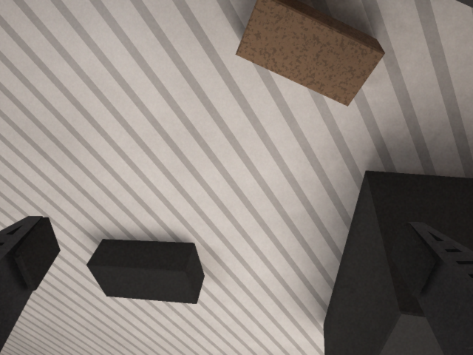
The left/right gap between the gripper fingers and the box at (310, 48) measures 3.7 centimeters to the right.
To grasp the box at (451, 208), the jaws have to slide right.
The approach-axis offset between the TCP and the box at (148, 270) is 10.9 centimeters.
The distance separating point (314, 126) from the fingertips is 11.8 centimeters.
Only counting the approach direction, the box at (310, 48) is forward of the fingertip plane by 7.9 centimeters.
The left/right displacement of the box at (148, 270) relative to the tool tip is 6.7 centimeters to the left.
